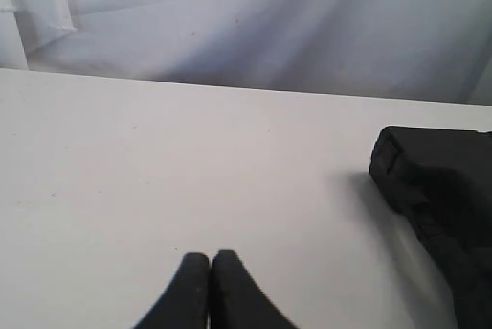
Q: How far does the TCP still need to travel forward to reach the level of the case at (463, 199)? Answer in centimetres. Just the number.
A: 26.2
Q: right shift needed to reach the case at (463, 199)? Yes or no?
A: yes
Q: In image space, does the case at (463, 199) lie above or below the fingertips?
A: above
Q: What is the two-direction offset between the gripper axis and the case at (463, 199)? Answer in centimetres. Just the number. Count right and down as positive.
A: 21.1, 8.3
